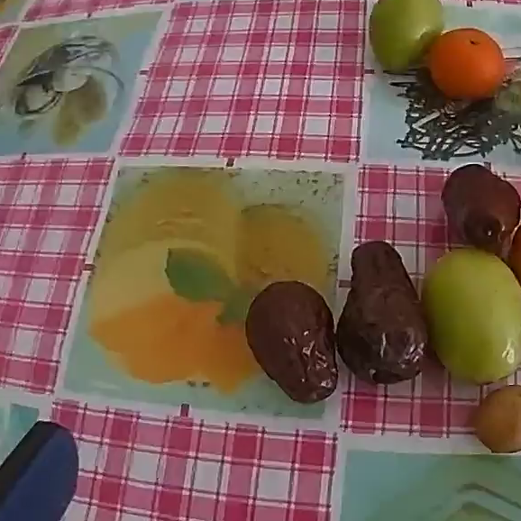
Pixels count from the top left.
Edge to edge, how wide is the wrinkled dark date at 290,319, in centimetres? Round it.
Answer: 3 centimetres
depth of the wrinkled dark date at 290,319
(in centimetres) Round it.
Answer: 19 centimetres
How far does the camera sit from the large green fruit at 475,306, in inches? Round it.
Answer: 7 inches
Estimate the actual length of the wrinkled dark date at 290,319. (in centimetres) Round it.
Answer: 4 centimetres
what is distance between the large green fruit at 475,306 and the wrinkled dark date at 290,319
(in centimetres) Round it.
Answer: 6 centimetres
